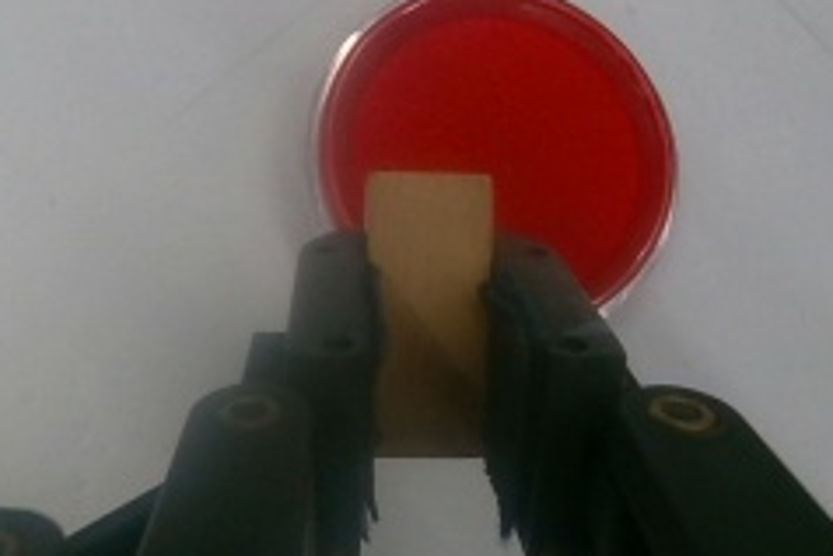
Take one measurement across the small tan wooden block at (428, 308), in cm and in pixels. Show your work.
True size ≈ 3.7 cm
Edges: (428, 176), (428, 456)
Apparent size = 456 − 176 = 280 px
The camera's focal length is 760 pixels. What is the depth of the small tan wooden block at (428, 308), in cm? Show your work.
Depth = focal length × true size / apparent size = 760 × 3.7 / 280 = 10.0 cm
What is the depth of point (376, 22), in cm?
16.0
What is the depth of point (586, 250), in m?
0.160
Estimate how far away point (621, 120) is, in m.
0.166
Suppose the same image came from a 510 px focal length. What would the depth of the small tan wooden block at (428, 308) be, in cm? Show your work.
Depth = focal length × true size / apparent size = 510 × 3.7 / 280 = 6.7 cm
